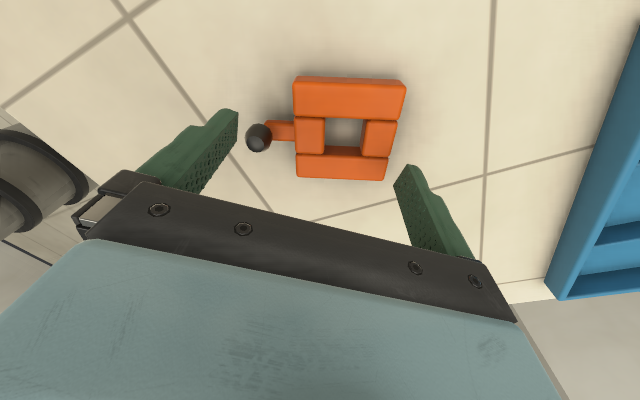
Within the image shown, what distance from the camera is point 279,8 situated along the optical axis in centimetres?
13.2

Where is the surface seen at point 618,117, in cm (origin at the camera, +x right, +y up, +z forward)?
(20.2, 5.6, 15.4)

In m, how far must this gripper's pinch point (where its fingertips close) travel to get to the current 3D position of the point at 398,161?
0.08

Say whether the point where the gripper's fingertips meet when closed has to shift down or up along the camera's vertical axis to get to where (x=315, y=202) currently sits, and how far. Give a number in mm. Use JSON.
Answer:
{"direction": "down", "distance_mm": 34}

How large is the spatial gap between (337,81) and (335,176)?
0.224 feet

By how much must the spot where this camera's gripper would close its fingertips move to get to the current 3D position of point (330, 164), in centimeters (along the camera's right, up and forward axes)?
(0.6, -0.4, 2.6)

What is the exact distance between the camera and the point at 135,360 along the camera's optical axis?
35mm

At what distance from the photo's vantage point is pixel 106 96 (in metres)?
0.17

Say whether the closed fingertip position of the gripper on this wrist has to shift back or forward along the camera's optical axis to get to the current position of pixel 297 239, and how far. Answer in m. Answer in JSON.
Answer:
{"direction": "back", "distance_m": 0.087}

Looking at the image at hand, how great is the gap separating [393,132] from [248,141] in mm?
99

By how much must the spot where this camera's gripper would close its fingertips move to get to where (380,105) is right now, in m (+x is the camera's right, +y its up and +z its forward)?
(0.037, 0.029, -0.004)

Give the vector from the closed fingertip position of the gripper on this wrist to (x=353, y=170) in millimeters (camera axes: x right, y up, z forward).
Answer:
(24, -8, 29)

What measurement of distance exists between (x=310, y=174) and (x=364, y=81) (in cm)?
7.6

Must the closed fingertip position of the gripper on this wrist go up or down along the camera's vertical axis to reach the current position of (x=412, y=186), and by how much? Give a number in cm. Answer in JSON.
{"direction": "down", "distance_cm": 2.3}

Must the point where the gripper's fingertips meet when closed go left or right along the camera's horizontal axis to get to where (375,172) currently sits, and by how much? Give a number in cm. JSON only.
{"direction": "right", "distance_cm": 4.1}

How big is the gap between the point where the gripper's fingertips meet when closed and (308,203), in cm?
8.8

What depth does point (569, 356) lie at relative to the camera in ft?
4.17

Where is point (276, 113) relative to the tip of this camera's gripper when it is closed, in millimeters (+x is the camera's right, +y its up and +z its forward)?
(-35, 34, 22)

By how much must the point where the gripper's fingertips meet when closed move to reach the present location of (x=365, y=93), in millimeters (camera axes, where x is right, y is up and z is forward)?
(26, 35, -8)

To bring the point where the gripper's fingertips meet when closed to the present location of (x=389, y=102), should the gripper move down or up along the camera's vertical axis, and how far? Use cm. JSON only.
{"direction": "up", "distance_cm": 3.1}
